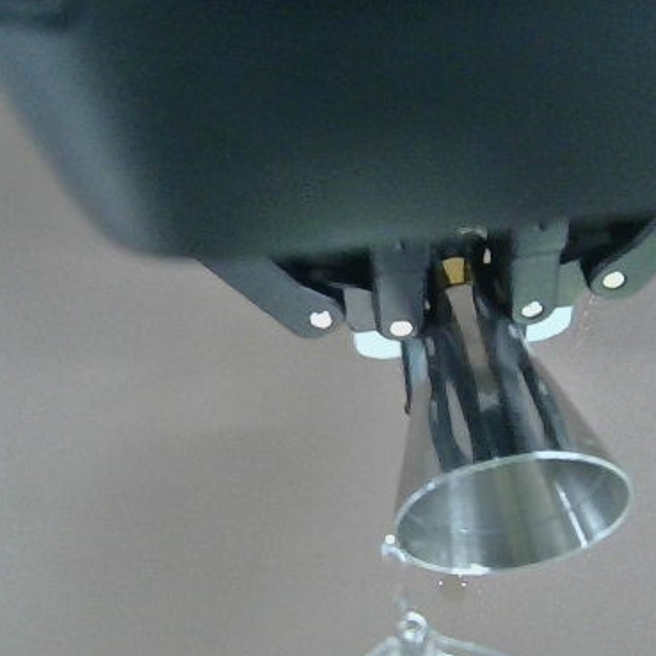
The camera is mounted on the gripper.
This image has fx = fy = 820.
For a 2 centimeters opening, is the metal jigger located at (509, 482) narrow enough? No
Range to the metal jigger located at (509, 482)? Measure in centimetres. 18.2 centimeters
